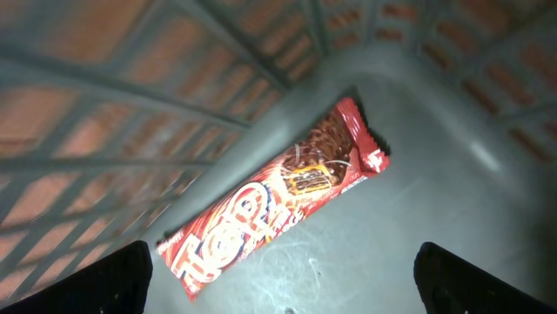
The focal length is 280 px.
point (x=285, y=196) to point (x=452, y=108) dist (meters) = 0.117
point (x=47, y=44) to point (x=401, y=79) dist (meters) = 0.174
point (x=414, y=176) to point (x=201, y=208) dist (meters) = 0.151
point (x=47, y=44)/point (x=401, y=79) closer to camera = point (x=47, y=44)
